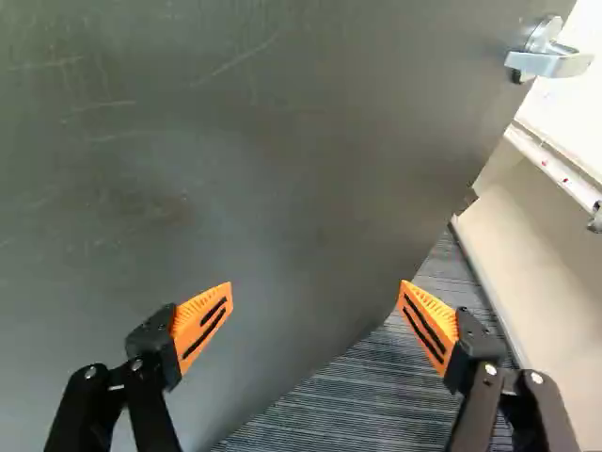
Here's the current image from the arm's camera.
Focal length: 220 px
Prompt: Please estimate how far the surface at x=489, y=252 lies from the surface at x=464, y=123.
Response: About 113.5 centimeters, straight-line.

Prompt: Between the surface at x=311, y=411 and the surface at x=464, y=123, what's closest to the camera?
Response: The surface at x=464, y=123 is closer.

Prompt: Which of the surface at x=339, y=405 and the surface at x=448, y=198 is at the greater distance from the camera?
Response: The surface at x=339, y=405 sits farther back.

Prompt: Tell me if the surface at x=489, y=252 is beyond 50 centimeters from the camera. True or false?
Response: True.

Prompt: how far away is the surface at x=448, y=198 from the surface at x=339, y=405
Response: My estimate is 81.2 centimeters.

